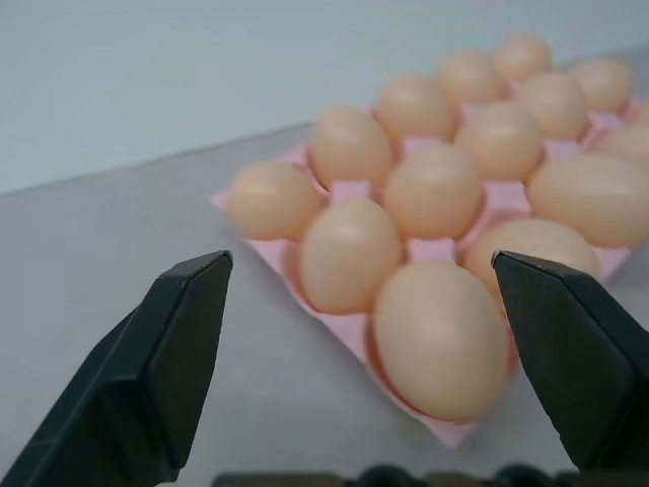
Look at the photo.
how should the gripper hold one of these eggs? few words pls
Gently, with low grip force
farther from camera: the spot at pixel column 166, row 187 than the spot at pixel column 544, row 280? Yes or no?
yes
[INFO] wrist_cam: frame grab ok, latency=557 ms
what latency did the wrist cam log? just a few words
557 ms
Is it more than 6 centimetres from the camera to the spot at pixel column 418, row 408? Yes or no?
yes
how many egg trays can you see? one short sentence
There is one egg tray.
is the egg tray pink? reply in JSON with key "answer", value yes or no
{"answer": "yes"}
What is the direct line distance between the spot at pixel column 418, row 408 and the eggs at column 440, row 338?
2.5 centimetres
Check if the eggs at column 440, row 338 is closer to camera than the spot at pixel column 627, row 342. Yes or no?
no
